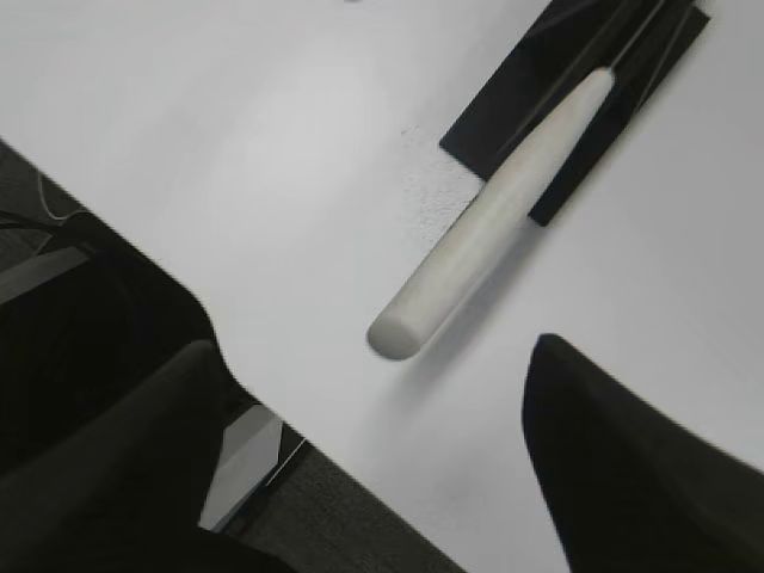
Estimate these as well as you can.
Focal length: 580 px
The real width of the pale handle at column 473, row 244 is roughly 1.7 cm.
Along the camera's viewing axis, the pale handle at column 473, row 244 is 19.4 cm out.
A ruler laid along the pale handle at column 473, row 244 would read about 12.7 cm.
